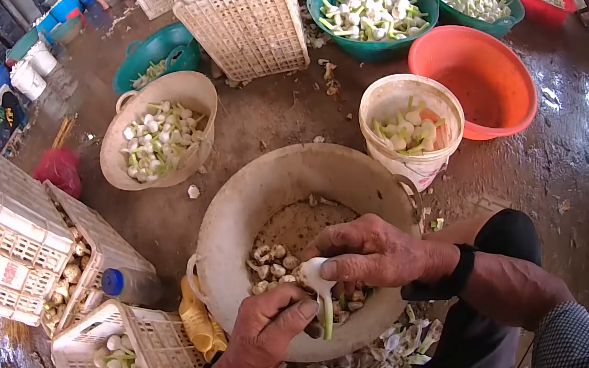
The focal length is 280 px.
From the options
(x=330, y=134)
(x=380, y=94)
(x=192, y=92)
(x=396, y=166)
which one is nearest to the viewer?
(x=396, y=166)

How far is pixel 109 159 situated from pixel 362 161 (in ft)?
3.042

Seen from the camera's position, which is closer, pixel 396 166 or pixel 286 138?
pixel 396 166

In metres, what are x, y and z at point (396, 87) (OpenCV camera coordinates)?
(0.290, -0.261, 0.717)

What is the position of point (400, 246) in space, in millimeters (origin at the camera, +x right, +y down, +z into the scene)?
(103, 60, 255)

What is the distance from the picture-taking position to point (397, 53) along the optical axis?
38.38 inches

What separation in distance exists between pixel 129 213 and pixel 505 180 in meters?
1.366

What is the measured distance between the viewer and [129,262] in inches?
29.15

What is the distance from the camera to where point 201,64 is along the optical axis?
4.265 ft

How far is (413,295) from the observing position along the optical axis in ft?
1.005

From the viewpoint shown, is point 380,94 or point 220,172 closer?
point 380,94

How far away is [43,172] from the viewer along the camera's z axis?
2.673 ft

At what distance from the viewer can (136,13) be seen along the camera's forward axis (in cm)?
215.3

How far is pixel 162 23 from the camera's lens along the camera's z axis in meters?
1.836

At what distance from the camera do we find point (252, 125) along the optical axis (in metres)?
1.035

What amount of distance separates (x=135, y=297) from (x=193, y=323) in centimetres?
17.6

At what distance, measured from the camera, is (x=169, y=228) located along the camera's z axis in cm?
91.5

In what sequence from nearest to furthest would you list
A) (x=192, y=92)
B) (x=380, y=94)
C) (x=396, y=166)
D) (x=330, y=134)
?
(x=396, y=166) → (x=380, y=94) → (x=330, y=134) → (x=192, y=92)

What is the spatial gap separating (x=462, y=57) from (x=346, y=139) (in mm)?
583

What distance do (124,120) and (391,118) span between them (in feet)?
3.470

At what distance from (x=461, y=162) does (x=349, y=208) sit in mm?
408

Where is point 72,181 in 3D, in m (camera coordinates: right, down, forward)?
(-0.915, 0.008, 0.913)

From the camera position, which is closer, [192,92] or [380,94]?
[380,94]
